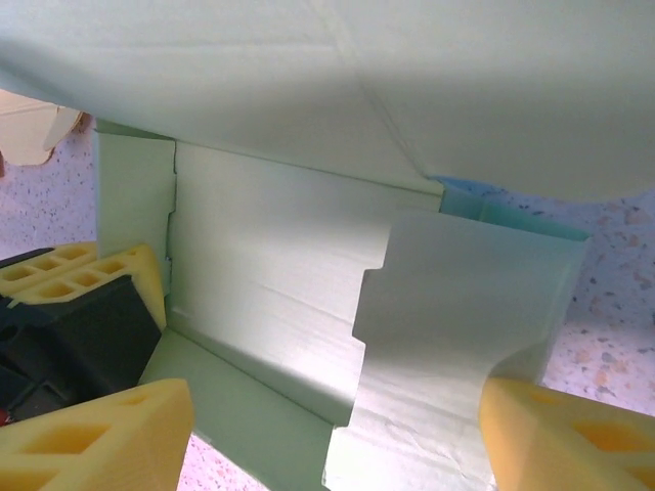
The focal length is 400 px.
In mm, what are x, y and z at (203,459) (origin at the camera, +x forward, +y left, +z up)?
(215, 68, -114)

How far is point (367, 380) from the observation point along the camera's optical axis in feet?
0.355

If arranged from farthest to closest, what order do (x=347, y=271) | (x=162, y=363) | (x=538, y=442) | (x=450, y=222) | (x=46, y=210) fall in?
(x=46, y=210) → (x=162, y=363) → (x=347, y=271) → (x=450, y=222) → (x=538, y=442)

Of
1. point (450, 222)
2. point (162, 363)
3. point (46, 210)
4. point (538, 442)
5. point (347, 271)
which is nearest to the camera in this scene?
point (538, 442)

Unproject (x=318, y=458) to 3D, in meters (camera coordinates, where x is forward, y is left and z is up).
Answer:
(0.147, 0.004, -0.077)

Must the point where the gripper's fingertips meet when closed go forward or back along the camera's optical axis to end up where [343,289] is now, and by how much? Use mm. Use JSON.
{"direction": "forward", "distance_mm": 57}

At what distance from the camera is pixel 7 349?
0.402ft

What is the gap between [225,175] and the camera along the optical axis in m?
0.177

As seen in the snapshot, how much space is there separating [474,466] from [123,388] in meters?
0.135

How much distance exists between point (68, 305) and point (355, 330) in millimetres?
102

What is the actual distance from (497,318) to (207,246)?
0.460 ft

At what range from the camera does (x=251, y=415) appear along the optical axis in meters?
0.163

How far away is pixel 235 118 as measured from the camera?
102mm

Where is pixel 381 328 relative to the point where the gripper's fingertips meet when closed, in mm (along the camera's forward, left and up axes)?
(9, -12, 14)

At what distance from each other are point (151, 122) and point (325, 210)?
0.069 m

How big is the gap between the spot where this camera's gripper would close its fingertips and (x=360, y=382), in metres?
0.019

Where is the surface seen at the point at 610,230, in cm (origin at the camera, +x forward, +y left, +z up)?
(10.5, -7.5, 0.5)

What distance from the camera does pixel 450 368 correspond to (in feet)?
0.311

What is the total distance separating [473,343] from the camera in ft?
0.297

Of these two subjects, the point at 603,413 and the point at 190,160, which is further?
the point at 190,160

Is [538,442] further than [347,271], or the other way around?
[347,271]

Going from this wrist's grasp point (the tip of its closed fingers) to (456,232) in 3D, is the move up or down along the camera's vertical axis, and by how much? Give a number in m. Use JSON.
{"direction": "up", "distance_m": 0.038}

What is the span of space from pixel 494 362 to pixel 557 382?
43 mm

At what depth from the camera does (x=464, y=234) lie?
88mm

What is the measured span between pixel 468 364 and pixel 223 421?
4.25 inches

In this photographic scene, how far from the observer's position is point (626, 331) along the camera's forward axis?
0.106m

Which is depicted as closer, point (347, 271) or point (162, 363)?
point (347, 271)
